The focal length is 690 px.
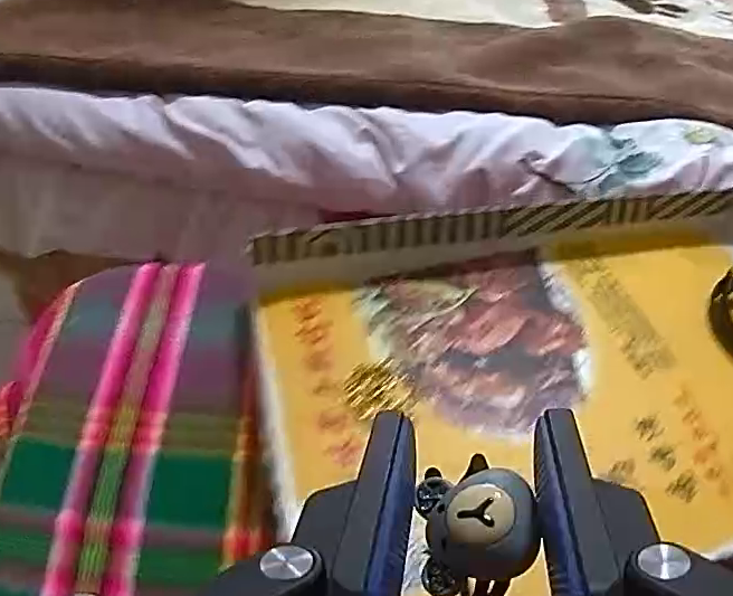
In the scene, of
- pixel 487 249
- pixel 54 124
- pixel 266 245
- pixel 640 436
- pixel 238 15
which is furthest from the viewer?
pixel 238 15

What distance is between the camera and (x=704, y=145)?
62.3cm

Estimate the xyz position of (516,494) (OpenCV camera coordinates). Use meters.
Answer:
(0.023, 0.032, 0.106)

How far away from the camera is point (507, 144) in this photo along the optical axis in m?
0.62

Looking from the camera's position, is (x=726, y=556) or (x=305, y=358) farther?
(x=305, y=358)

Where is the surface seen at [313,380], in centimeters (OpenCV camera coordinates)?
(-2.6, 4.0, 33.5)

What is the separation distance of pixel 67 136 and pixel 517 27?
58.3 cm

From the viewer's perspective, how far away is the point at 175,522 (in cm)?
27.7

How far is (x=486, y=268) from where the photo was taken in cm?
39.9

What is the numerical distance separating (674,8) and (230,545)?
112.0cm

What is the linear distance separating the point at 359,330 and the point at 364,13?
24.50 inches

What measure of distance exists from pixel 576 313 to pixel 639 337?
0.04 meters

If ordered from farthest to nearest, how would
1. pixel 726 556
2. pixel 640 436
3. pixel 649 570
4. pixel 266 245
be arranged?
pixel 266 245
pixel 640 436
pixel 726 556
pixel 649 570

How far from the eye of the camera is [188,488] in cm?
29.0

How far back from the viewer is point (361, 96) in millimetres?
675

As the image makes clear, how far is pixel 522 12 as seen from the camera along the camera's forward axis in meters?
0.90

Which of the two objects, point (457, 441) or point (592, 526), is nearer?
point (592, 526)

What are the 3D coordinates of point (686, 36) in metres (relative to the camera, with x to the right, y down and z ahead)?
(0.470, -0.391, 0.892)

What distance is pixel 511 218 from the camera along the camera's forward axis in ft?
1.30

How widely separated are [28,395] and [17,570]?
10.2 cm

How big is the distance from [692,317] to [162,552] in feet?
1.01

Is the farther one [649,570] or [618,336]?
[618,336]

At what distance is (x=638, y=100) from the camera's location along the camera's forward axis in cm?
69.2
